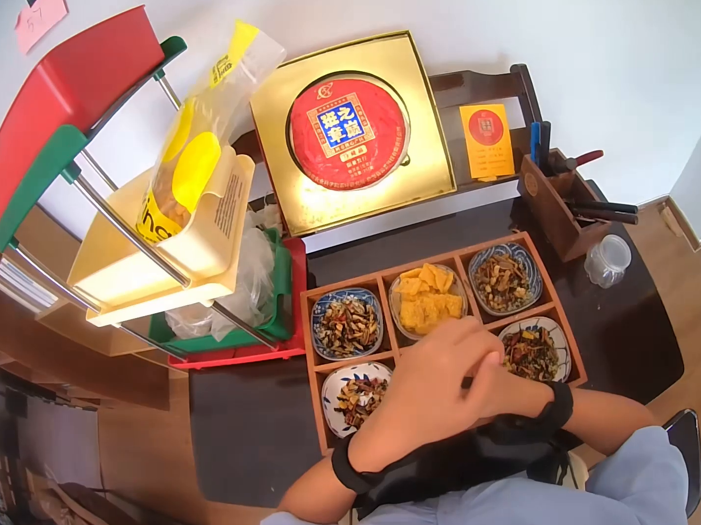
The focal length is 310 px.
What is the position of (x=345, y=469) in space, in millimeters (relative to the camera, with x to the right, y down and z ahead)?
(-7, 173, 210)

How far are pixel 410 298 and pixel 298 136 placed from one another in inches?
11.45

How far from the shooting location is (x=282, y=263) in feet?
1.371

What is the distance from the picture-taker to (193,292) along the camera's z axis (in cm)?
26.1

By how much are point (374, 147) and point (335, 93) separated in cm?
10.5

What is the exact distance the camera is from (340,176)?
0.452 metres

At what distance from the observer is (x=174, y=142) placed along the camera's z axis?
230 mm

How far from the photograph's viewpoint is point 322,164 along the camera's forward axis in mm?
447

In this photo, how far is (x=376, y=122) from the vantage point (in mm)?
420

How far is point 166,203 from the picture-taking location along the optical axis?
24.5 centimetres

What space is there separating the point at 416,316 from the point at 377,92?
0.331 meters

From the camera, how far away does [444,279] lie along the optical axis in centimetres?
36.7

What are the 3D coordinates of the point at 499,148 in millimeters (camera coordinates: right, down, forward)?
(264, -205, 469)

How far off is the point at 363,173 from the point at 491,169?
0.235m

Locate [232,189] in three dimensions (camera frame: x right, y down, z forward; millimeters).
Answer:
(-130, -79, 309)

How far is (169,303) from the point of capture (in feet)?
0.880

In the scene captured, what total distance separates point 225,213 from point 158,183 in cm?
7.8
